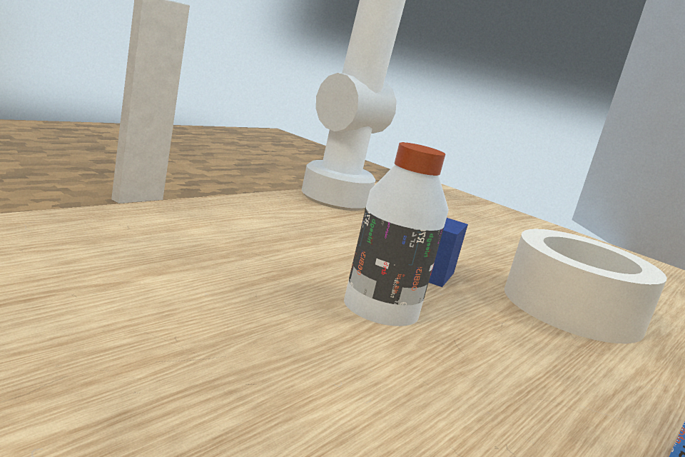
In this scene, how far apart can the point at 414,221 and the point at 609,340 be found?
18.8 cm

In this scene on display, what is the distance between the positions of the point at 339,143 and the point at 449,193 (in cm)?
25.6

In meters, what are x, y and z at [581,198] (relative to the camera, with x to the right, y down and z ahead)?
(2.026, -0.257, 5.332)

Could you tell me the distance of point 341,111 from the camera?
61.9 centimetres

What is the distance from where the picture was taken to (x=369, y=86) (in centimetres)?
62.0

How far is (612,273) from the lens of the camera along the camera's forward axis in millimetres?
453

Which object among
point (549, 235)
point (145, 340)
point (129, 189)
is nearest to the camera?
point (145, 340)

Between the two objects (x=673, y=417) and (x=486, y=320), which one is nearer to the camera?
(x=673, y=417)

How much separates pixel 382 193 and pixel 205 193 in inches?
137.14

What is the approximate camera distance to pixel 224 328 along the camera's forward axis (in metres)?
0.351

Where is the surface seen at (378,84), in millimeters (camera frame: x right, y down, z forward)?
(36, -143, 624)

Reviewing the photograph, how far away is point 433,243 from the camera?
1.293 feet

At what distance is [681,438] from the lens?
0.317 metres

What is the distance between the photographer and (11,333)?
0.301 m

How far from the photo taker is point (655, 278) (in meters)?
0.468

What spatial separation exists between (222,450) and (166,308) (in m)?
0.124

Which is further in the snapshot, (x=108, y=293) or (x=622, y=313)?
(x=622, y=313)
